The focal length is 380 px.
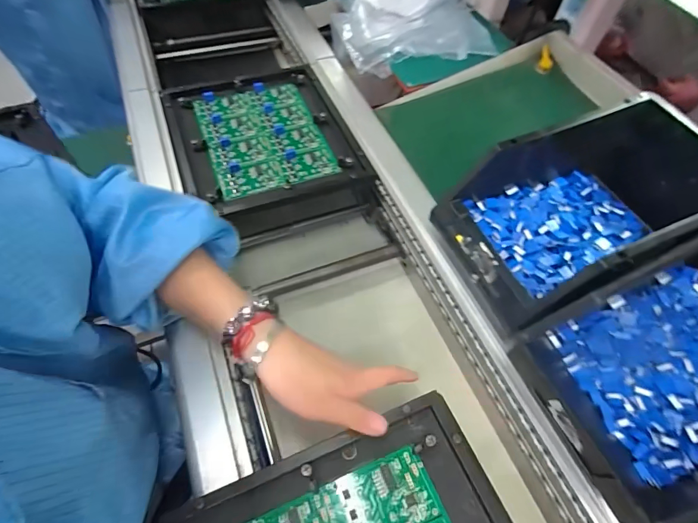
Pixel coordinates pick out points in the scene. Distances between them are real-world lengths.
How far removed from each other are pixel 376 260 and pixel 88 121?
2.669 ft

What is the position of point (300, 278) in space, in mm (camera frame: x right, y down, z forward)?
(-65, 23, 507)

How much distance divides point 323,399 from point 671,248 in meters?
0.293

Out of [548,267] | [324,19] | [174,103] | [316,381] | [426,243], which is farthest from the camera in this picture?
[324,19]

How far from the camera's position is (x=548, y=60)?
0.606m

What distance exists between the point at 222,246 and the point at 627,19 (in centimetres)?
153.6

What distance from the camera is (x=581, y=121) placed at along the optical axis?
380 millimetres

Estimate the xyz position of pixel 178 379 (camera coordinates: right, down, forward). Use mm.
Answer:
(-157, 109, 352)

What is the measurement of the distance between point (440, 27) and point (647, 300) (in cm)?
52.8

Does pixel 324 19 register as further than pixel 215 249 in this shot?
Yes

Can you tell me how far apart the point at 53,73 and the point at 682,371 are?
44.96 inches

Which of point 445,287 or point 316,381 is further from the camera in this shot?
point 445,287

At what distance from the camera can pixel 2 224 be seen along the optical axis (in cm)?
22.1

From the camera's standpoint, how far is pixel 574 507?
1.054 ft

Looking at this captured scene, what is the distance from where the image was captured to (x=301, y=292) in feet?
1.751

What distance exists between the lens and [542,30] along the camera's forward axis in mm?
643

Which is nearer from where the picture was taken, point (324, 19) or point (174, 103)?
point (174, 103)

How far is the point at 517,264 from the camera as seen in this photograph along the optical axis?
396 millimetres

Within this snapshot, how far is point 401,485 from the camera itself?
0.946ft

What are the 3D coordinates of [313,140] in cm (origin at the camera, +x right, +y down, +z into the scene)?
(-5.1, -17.2, 54.2)

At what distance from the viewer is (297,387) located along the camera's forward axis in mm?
278

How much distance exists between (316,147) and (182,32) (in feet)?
1.762

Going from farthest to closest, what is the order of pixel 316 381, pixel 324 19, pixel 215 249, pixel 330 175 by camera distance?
pixel 324 19
pixel 330 175
pixel 215 249
pixel 316 381
